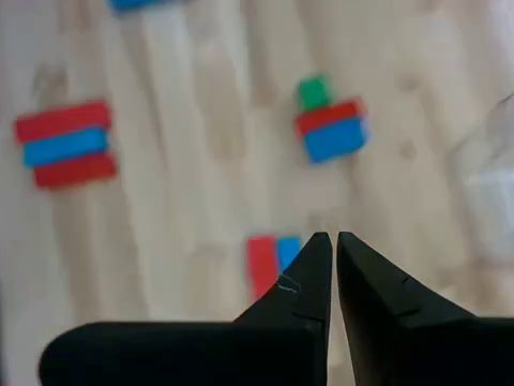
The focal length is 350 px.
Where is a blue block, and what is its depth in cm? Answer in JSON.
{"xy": [84, 143], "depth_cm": 34.7}
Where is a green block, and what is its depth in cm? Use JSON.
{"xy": [314, 86], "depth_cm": 36.0}
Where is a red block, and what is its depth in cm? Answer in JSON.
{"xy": [64, 119], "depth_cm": 34.9}
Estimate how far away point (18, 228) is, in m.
0.35
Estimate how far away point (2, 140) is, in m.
0.36
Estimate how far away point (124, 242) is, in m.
0.35
